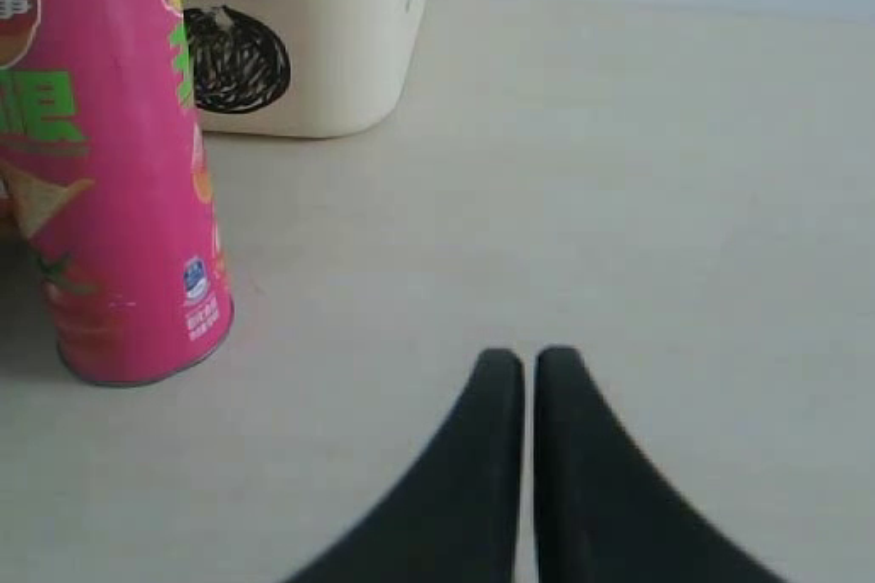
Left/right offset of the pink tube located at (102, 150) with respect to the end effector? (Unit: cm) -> Left: 13.6 cm
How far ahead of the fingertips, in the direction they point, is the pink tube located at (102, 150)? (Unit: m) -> 0.153 m
